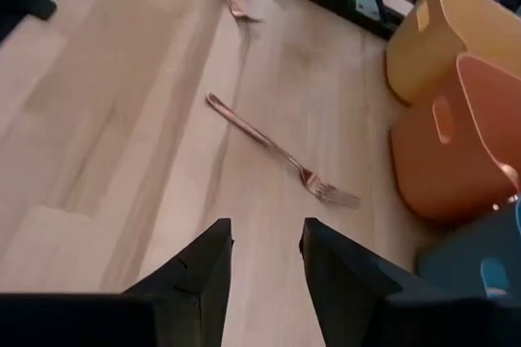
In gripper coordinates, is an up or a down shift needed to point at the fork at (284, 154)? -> down
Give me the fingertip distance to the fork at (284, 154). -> ~0.247 m
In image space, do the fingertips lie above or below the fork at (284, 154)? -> below
